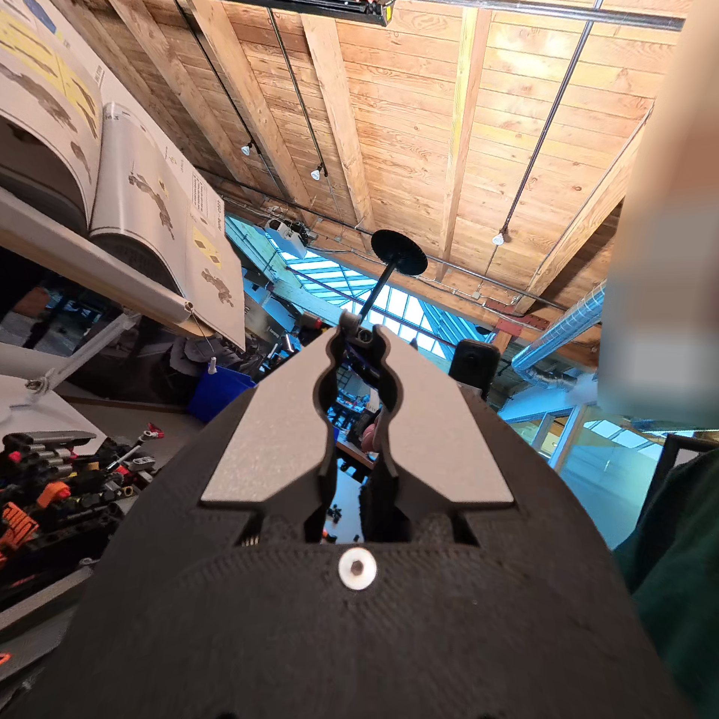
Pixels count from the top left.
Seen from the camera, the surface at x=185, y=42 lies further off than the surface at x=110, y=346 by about 2.95 m.
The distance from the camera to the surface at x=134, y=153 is 0.31 m.
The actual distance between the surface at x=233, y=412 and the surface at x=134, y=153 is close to 0.38 m.
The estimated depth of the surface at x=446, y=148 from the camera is 2.89 m.
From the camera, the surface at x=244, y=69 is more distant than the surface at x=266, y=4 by 1.06 m.
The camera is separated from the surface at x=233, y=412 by 0.09 m.
